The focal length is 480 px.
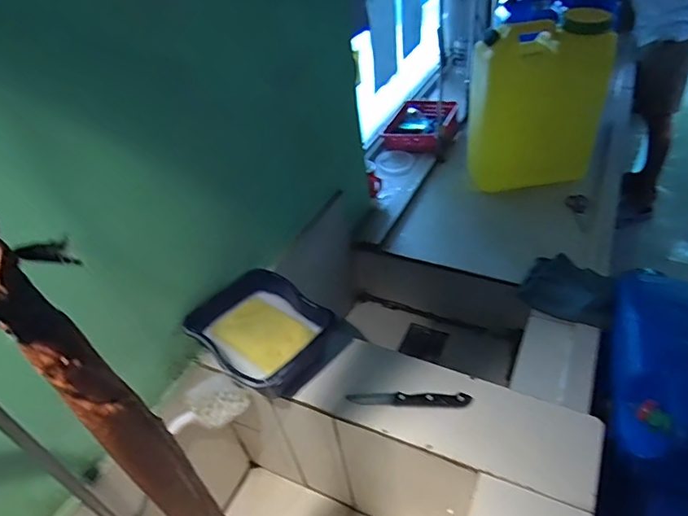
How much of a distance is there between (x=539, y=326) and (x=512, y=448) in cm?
42.9

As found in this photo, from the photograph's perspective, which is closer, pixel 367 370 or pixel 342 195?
pixel 367 370

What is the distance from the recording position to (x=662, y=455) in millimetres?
688

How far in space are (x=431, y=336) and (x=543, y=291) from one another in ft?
1.16

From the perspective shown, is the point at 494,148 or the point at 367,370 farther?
the point at 494,148

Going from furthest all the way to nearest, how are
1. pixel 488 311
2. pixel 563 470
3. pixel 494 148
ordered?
pixel 494 148 > pixel 488 311 > pixel 563 470

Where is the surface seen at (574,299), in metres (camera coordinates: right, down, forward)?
(0.491, 0.088, 0.975)

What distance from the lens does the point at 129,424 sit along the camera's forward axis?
1.249 ft

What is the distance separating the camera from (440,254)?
1.17m

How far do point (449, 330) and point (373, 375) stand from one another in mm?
565

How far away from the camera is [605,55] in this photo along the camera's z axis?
1132mm

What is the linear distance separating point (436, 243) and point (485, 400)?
1.906 ft

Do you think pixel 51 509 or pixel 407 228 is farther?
pixel 407 228

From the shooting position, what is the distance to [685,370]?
706 mm

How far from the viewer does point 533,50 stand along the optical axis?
44.65 inches

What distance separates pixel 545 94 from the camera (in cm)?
121.3

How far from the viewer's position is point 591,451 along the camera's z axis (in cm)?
61.0

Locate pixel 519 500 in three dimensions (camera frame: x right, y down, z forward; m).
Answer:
(0.220, 0.305, 0.581)

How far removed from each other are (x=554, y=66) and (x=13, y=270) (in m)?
1.22

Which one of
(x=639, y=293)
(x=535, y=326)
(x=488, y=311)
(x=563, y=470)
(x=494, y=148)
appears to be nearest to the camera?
(x=563, y=470)

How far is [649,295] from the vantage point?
2.859 feet

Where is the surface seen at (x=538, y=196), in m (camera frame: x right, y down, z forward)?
(0.536, -0.169, 1.271)

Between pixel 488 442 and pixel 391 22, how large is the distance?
138.2cm
